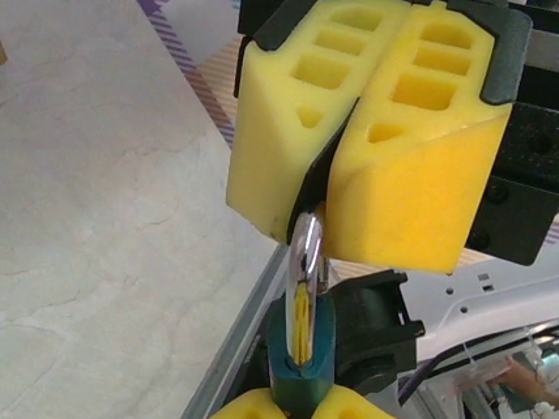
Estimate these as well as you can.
Is pixel (486, 189) more distant from the camera than 10 centimetres?
1. Yes
2. No
1
Is pixel (21, 25) more distant from the camera than 70 centimetres?
1. Yes
2. No
2
Is pixel (203, 140) more distant from the camera than 100 centimetres?
1. Yes
2. No
2
Is pixel (434, 406) more distant from the camera than 50 centimetres?
1. No
2. Yes
2
Is pixel (195, 418) more distant from the camera than 50 centimetres?
1. Yes
2. No
2
Is pixel (13, 283) more distant from the camera than 10 centimetres?
1. No
2. Yes
2
